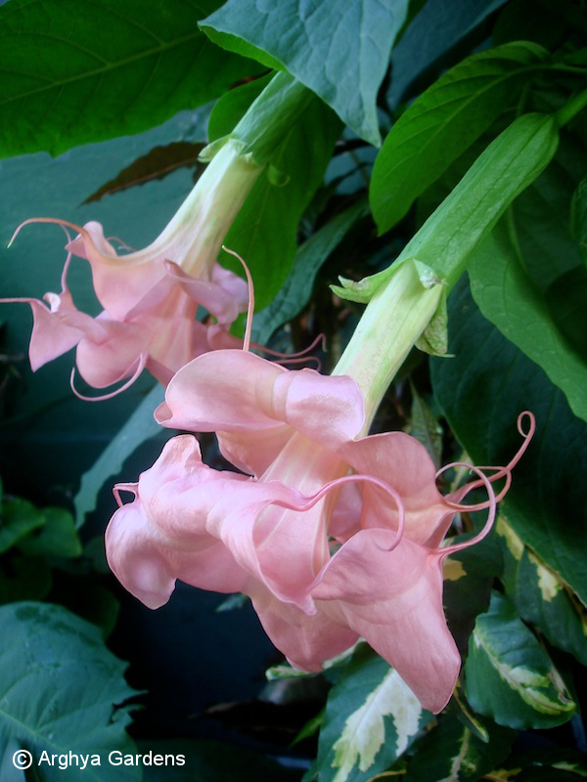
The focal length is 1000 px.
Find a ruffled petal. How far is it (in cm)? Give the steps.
Position in the image: (260, 405)
Edges: (166, 397), (364, 414)
Apparent size = √((364 - 166)² + (414 - 397)²) = 199 px
Real size ≈ 7.3 cm
Distance from the camera = focal length · real size / apparent size = 1000 · 7.3 / 199 = 36.7 cm
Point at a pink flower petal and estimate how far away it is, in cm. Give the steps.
Position in the image: (394, 610)
Edges: (351, 538), (451, 694)
Apparent size = √((451 - 351)² + (694 - 538)²) = 185 px
Real size ≈ 6.4 cm
Distance from the camera = focal length · real size / apparent size = 1000 · 6.4 / 185 = 34.6 cm
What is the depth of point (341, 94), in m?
0.368
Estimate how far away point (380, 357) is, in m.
0.413
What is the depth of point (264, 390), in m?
0.371
